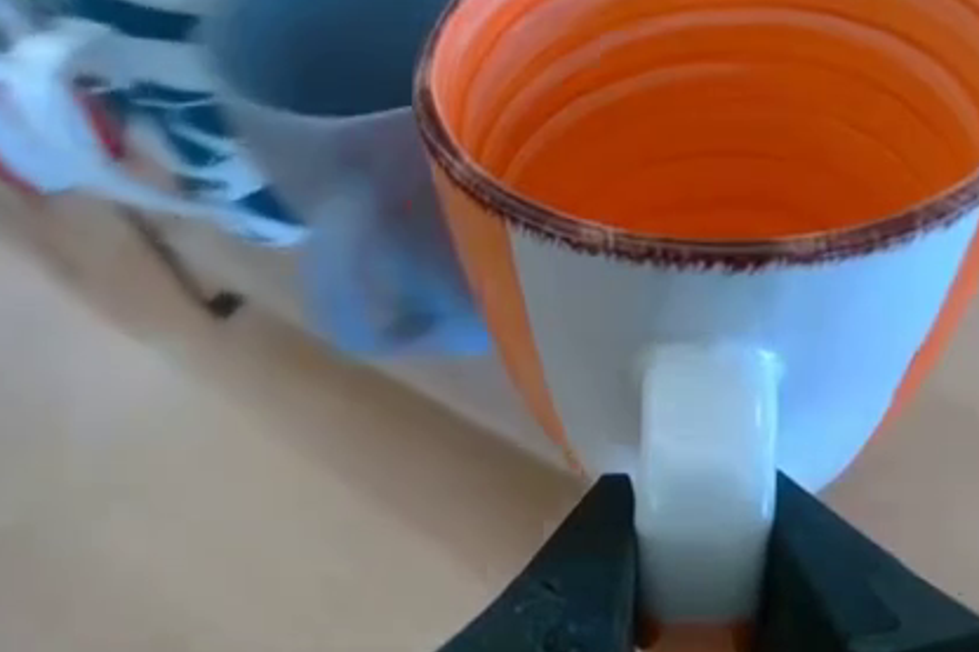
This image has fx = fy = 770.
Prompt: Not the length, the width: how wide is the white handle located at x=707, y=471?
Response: About 16mm.

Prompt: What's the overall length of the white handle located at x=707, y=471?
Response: About 33mm.

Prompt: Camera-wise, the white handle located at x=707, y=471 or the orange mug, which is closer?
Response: The white handle.

